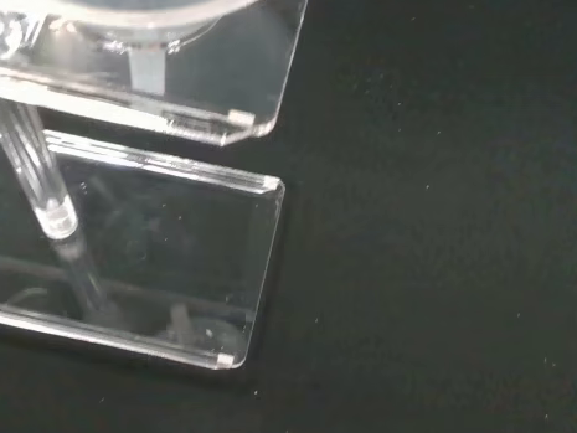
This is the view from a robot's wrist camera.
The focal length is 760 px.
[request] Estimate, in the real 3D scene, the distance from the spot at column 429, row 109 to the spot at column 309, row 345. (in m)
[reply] 0.146
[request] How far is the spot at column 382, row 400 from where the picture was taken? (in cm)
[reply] 33.2
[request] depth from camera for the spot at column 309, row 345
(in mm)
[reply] 340
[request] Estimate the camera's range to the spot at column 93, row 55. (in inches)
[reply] 7.3
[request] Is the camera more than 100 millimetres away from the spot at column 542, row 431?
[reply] yes
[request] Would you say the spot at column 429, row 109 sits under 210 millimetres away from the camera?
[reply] no
